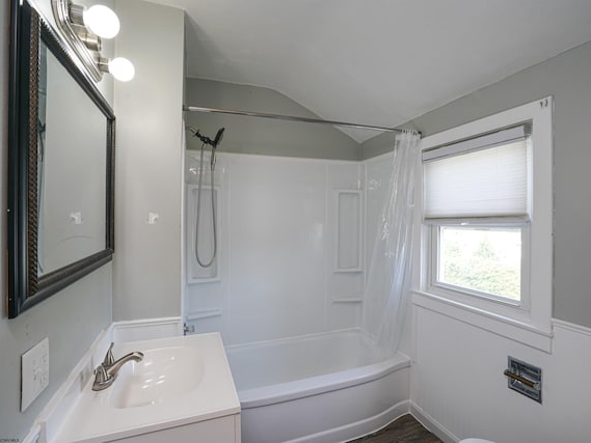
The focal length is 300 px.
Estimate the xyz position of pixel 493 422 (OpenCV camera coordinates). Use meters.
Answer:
(1.14, 1.16, 1.70)

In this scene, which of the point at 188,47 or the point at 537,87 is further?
the point at 188,47

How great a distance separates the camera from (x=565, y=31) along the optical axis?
131cm

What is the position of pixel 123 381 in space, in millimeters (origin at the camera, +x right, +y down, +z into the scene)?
(-705, 656, 1269)

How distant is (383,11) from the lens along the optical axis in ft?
5.26

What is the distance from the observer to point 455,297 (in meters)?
2.03

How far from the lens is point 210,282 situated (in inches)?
105

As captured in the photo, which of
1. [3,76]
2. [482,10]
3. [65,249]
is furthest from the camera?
[482,10]

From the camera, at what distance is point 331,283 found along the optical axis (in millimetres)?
3059

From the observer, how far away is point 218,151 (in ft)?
8.87

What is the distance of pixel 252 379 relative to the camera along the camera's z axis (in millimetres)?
2729

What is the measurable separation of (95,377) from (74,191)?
71 centimetres

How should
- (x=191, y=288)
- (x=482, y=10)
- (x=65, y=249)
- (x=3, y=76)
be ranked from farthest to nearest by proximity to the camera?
(x=191, y=288)
(x=482, y=10)
(x=65, y=249)
(x=3, y=76)

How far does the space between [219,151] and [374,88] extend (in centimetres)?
140

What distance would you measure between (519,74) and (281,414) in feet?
7.88

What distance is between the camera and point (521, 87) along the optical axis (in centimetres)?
157

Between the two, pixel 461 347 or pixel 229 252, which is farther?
pixel 229 252

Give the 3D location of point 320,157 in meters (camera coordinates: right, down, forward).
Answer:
(0.25, -0.64, 3.02)

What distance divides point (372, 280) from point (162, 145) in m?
1.89

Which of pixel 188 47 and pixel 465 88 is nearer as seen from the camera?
pixel 465 88

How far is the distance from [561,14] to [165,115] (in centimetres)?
193

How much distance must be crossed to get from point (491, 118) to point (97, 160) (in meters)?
2.05

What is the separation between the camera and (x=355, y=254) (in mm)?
3110
